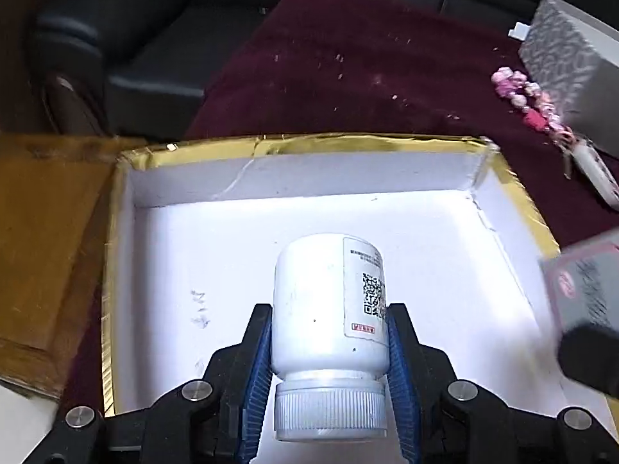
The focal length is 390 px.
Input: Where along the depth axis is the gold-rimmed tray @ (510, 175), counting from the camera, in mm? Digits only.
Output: 232
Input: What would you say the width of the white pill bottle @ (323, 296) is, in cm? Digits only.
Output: 3.0
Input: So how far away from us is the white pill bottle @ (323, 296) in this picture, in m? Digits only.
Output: 0.099
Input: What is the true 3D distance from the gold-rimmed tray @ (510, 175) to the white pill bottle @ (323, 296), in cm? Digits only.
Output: 18.4
